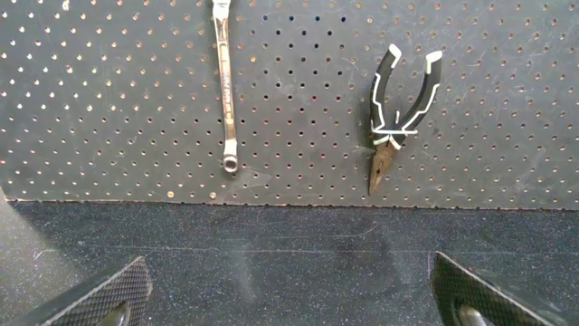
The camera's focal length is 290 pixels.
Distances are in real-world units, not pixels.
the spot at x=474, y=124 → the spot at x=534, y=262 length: 15 centimeters
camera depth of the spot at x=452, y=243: 31 centimeters
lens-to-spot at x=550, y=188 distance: 35 centimeters
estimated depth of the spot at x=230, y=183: 35 centimeters
